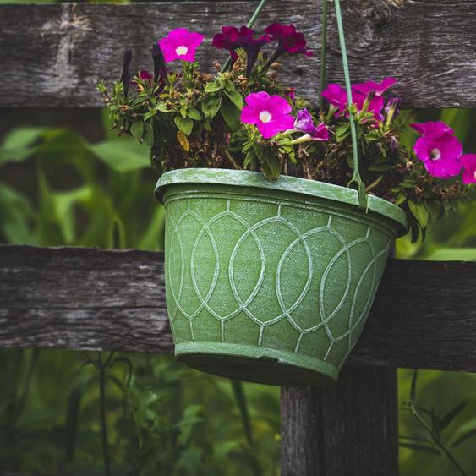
How wide does the green plastic pot measure?
approx. 0.7 ft
The pot rim, length end to end?
approx. 0.8 ft
Report the depth value at the pot rim.
approx. 4.5 ft
